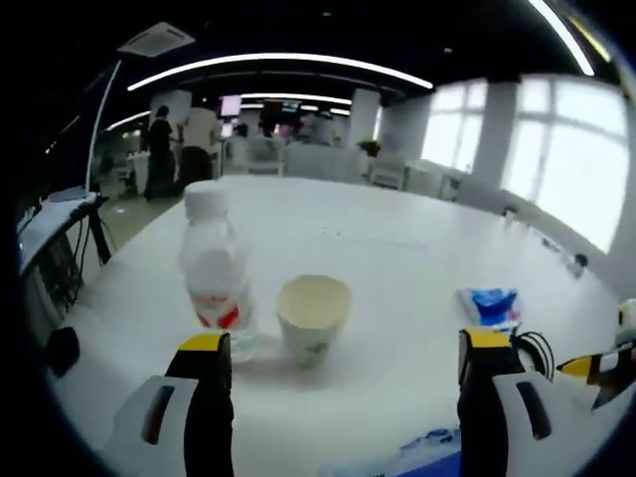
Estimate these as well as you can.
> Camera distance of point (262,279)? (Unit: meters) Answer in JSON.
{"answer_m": 0.31}
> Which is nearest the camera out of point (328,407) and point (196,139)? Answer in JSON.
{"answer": "point (328,407)"}
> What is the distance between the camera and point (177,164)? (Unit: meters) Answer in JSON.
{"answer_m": 1.95}
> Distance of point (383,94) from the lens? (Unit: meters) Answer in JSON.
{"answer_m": 4.78}
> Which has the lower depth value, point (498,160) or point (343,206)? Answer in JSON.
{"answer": "point (343,206)"}
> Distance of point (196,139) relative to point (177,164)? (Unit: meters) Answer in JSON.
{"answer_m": 0.52}
